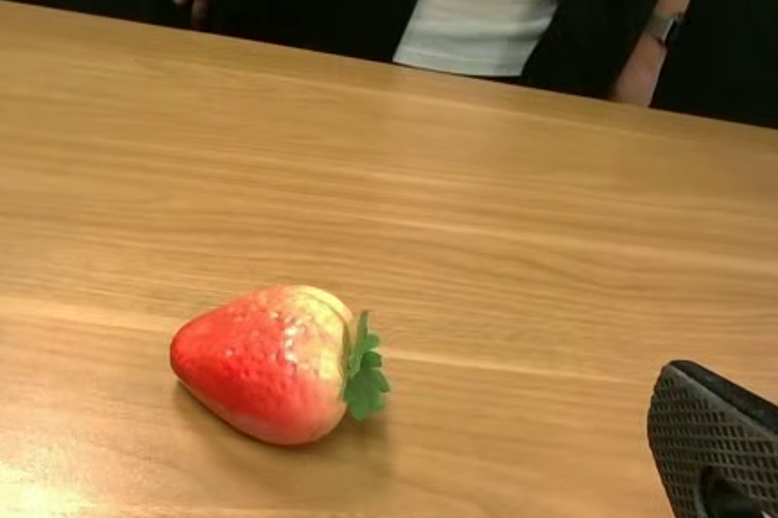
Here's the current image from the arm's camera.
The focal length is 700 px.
**Question:** How wide is the strawberry, so I know how far to open the claw?
**Answer:** 7.0 cm.

